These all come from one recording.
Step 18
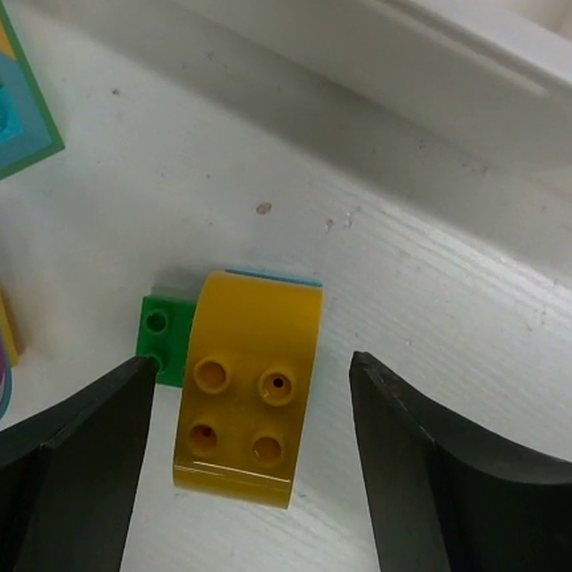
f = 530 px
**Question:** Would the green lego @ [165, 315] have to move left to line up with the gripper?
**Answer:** Nope.

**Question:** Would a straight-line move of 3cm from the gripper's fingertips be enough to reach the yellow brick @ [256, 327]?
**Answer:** Yep.

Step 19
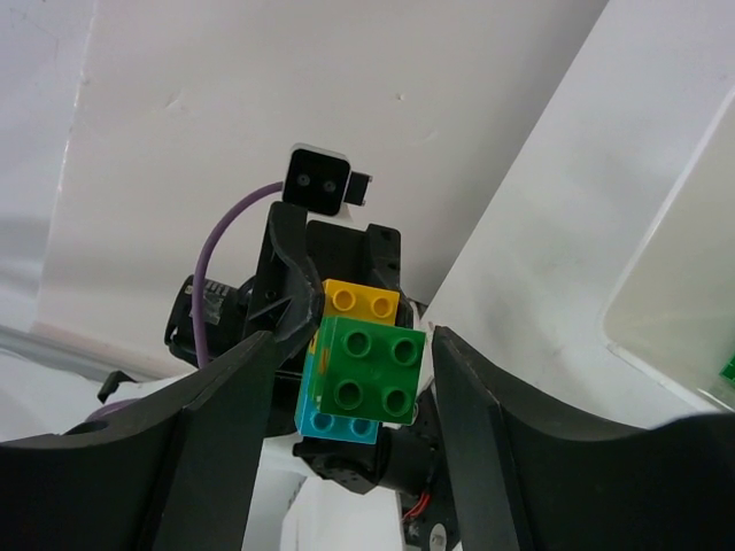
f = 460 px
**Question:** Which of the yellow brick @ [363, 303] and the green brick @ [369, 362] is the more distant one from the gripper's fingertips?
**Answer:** The yellow brick.

